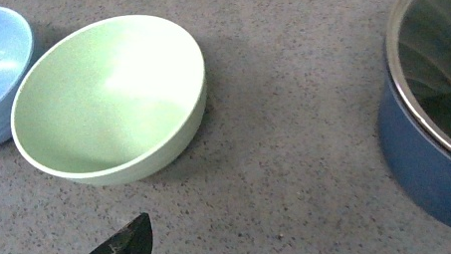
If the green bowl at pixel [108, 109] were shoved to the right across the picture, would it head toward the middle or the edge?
the middle

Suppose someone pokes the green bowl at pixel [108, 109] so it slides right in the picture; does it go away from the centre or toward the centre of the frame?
toward the centre

